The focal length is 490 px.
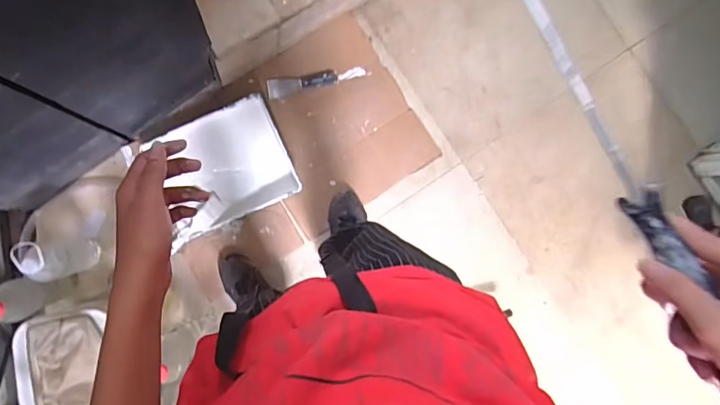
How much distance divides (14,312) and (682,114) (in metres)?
1.853

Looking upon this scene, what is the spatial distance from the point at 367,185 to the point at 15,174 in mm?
841

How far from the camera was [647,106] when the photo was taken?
1.497 m

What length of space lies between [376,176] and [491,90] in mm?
405

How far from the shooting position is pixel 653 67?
5.173 feet

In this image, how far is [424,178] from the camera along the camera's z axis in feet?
4.616

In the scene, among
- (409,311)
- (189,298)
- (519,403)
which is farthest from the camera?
(189,298)

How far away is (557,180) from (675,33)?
568 mm

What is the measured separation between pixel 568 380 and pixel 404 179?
30.84 inches

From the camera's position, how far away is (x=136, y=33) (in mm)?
738

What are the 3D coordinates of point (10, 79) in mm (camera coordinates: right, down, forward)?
(-484, -170, 613)

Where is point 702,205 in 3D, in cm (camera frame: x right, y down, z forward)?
(92.7, 0.0, 149.9)

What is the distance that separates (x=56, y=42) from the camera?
60.4 cm

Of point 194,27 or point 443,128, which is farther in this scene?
point 443,128

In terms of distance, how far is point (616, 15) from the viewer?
4.833ft

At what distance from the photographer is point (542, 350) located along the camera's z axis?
4.954 feet

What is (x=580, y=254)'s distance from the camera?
1.477 m

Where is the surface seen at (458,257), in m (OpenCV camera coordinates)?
(0.267, 0.152, 1.457)

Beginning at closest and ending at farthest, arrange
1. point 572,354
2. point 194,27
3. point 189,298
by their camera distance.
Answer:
point 194,27, point 189,298, point 572,354

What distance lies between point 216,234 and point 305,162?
0.308 m

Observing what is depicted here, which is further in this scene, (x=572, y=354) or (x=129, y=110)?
(x=572, y=354)

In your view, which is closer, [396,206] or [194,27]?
[194,27]

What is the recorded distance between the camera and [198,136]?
1.232 m
